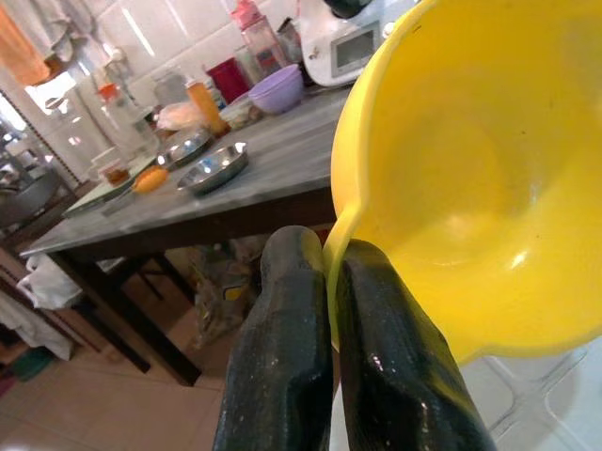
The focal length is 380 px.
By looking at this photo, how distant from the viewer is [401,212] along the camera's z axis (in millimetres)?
147

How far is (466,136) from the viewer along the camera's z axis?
5.81 inches

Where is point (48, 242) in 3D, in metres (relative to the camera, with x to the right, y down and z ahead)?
(-0.679, 0.048, 1.006)

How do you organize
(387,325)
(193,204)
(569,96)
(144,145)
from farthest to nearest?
1. (144,145)
2. (193,204)
3. (569,96)
4. (387,325)

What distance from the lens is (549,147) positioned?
14.4 centimetres

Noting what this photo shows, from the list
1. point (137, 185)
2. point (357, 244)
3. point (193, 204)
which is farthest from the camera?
point (137, 185)

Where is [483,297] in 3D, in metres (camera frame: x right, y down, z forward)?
(0.065, 0.026, 0.137)

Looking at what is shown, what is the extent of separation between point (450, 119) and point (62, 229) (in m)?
1.145

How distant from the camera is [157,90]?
130.0 cm

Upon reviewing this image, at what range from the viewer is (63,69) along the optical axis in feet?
4.784

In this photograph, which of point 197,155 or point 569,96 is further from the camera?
point 197,155

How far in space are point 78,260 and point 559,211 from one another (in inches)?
45.26

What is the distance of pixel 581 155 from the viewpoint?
14.0 cm

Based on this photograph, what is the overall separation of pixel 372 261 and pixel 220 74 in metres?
1.197

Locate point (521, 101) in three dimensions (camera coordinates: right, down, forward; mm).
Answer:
(82, -46, 143)

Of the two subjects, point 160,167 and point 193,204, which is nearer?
point 193,204

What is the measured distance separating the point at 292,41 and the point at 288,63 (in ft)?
0.186

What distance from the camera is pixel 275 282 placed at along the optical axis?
0.232 feet

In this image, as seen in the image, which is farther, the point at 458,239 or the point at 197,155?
the point at 197,155

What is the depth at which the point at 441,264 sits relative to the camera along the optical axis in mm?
149

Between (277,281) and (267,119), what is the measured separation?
0.907 meters

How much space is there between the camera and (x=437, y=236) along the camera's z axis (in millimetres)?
150

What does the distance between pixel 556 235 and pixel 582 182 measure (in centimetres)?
2.2
